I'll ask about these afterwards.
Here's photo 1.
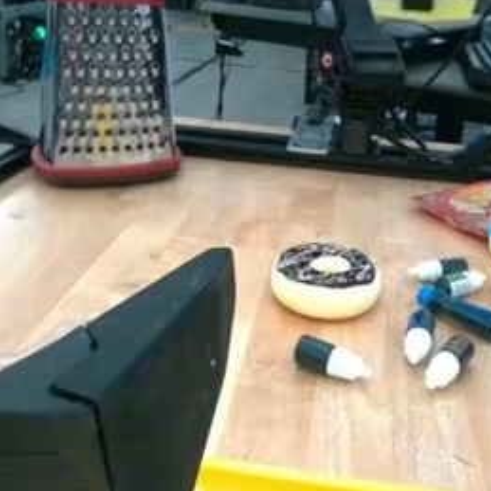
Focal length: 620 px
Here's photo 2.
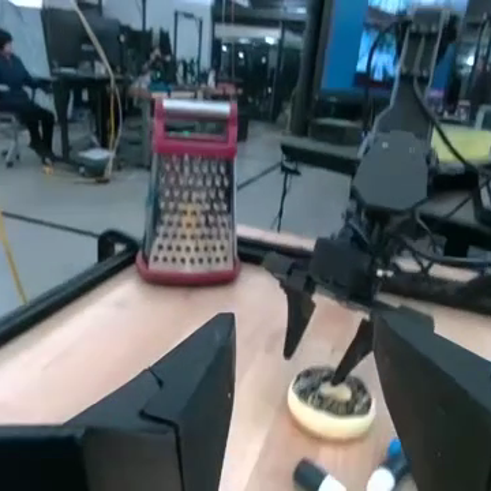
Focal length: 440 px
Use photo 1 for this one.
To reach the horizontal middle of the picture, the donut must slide left.
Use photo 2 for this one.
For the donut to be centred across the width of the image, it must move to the left.
